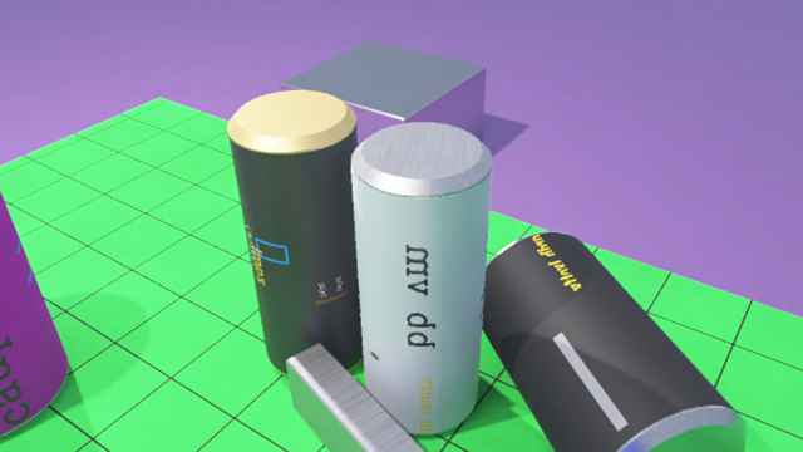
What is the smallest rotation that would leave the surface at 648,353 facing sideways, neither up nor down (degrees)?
about 85°
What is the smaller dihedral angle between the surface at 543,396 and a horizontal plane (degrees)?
about 76°
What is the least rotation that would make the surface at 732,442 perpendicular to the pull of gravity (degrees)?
about 90°
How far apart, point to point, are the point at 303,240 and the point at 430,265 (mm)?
about 63 millimetres
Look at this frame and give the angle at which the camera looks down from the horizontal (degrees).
about 34°
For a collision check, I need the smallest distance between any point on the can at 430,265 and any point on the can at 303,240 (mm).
about 9 millimetres
